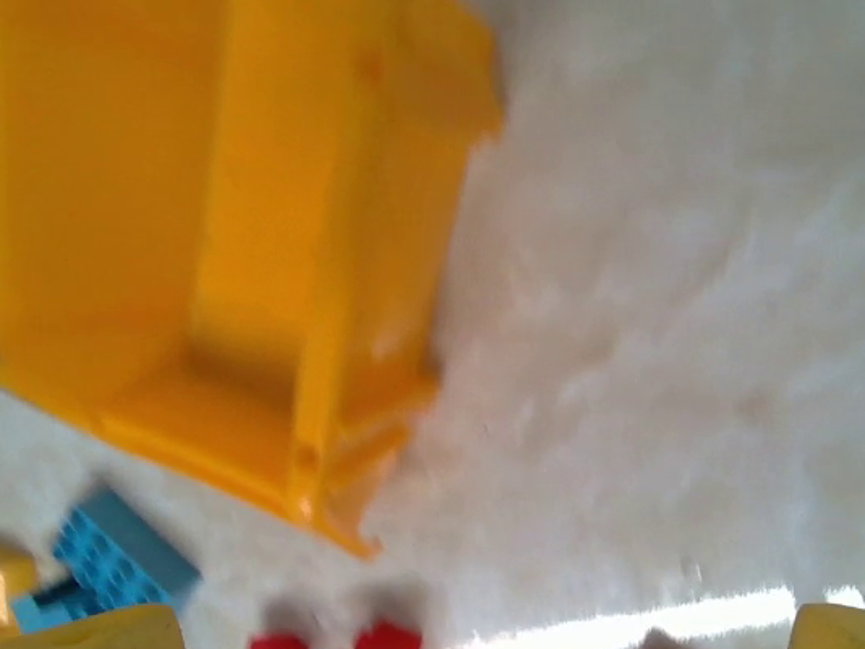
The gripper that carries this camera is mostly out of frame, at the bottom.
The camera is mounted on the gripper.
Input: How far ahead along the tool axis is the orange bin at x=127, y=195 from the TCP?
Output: 0.146 meters
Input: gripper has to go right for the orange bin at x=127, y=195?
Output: No
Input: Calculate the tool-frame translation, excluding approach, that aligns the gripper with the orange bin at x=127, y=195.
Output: Left 0.116 meters, then up 0.042 meters
